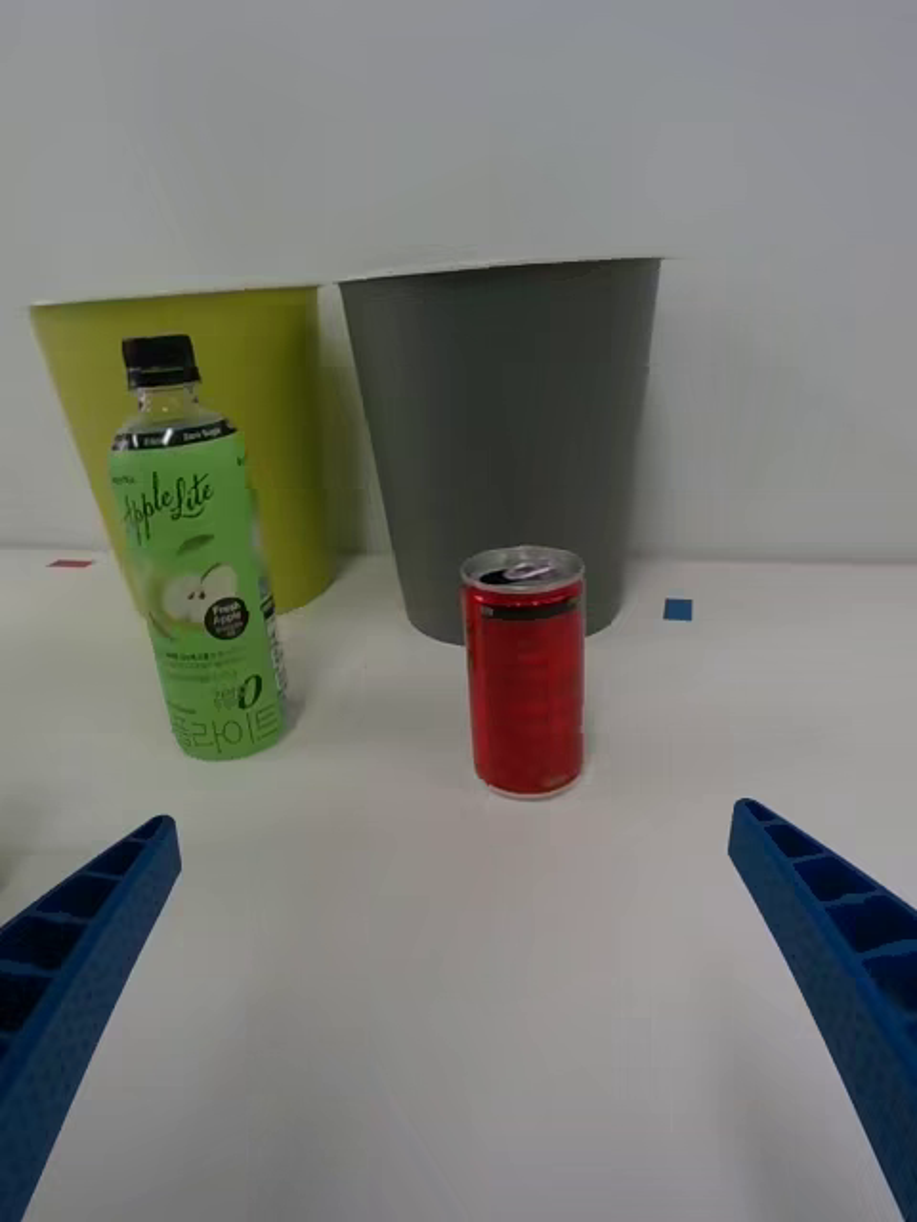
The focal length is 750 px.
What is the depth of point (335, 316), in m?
0.60
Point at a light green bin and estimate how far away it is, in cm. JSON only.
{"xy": [287, 421], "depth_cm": 52.5}
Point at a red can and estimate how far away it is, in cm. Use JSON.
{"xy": [524, 674], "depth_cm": 31.6}
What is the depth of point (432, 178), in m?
0.54
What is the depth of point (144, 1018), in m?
0.25
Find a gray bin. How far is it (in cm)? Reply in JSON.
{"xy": [503, 442], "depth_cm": 42.7}
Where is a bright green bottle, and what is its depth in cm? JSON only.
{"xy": [197, 560], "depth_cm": 34.6}
